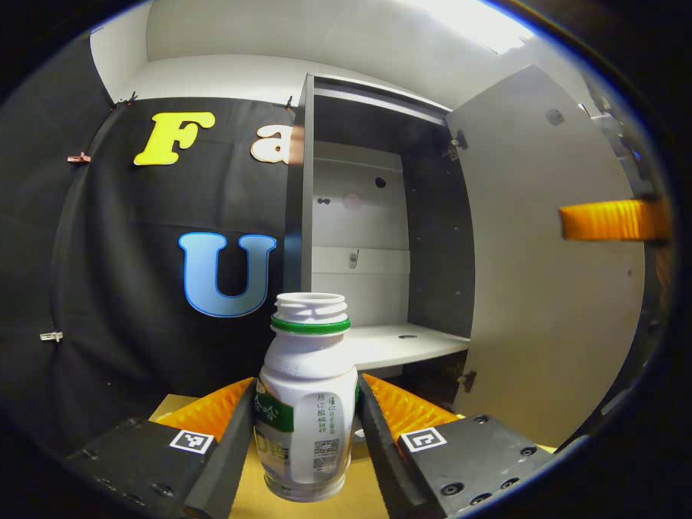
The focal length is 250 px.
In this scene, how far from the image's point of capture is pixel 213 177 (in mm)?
706

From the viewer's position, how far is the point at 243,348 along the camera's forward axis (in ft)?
2.302

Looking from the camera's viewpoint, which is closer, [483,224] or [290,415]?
[290,415]

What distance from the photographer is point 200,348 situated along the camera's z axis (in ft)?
2.095

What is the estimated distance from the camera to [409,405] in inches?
3.82

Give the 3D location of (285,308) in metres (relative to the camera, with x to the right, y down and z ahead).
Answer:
(-0.027, 0.025, 0.105)

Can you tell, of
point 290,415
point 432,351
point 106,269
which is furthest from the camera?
point 106,269

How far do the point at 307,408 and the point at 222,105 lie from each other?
1161 mm

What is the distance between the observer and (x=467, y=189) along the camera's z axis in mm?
487

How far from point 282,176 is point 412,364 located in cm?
83.6

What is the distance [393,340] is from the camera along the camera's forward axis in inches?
19.98

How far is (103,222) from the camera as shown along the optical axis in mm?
506

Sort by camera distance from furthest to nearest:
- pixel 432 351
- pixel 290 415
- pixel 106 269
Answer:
pixel 106 269 > pixel 432 351 > pixel 290 415

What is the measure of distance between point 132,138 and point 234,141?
0.431m

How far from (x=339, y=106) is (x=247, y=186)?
0.468m

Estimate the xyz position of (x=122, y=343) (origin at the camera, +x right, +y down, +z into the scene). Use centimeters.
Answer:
(-73.0, 32.8, 50.8)

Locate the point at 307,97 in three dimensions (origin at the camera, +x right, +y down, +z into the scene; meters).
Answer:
(-0.057, -0.350, 0.365)

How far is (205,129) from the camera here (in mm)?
702

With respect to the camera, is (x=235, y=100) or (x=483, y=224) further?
(x=235, y=100)

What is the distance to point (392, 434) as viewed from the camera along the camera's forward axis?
72 millimetres

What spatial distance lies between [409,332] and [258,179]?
0.735 meters

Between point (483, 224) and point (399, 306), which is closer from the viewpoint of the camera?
point (483, 224)

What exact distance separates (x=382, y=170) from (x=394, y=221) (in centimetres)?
19.2
